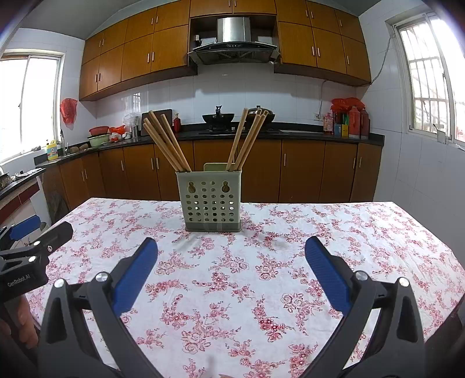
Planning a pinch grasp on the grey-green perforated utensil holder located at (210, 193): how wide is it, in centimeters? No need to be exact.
From the image, the width of the grey-green perforated utensil holder located at (210, 193) is estimated at 13 cm.
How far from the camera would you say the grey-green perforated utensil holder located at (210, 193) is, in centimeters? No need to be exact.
In camera coordinates, the grey-green perforated utensil holder located at (210, 193) has a depth of 37 cm.
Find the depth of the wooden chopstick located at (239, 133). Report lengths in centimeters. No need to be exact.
The estimated depth of the wooden chopstick located at (239, 133) from the camera is 29 cm.
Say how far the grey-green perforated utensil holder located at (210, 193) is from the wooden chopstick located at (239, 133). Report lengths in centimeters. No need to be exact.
The segment joining the grey-green perforated utensil holder located at (210, 193) and the wooden chopstick located at (239, 133) has a length of 14 cm.
